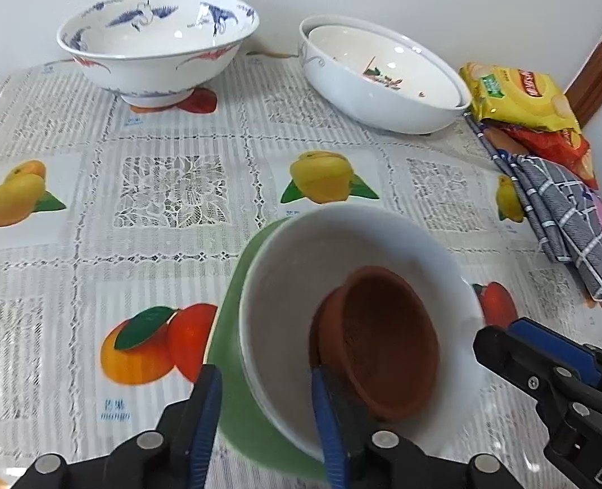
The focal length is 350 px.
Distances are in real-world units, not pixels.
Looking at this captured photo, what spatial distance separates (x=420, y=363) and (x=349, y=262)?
0.05 meters

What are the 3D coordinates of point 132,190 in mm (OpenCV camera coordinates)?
(-120, -42, 227)

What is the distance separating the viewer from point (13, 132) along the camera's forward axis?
0.750 feet

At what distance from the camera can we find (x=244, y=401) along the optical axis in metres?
0.13

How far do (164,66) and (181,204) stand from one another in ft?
0.35

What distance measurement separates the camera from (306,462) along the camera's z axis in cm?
13.3

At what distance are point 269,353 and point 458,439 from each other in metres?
0.17

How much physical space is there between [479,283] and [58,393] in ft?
1.05

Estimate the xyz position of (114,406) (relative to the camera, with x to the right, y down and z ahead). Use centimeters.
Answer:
(-10.0, 8.6, 15.2)

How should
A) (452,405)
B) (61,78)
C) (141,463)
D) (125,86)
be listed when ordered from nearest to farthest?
(141,463)
(452,405)
(125,86)
(61,78)

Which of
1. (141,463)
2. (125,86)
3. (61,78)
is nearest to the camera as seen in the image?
(141,463)

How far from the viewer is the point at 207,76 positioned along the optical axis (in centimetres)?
25.6

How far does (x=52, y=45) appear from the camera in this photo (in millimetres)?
282

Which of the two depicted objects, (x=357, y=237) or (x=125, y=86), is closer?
(x=357, y=237)

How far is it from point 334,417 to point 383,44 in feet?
1.44

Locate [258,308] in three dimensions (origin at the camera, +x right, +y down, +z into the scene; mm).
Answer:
(-16, 24, 125)

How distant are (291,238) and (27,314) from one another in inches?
6.65

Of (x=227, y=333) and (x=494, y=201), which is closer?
(x=227, y=333)

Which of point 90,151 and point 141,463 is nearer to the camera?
point 141,463

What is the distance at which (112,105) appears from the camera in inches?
10.72

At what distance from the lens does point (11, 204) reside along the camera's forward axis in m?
0.19

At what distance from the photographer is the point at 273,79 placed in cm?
35.2

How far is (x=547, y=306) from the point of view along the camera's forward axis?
0.29 m
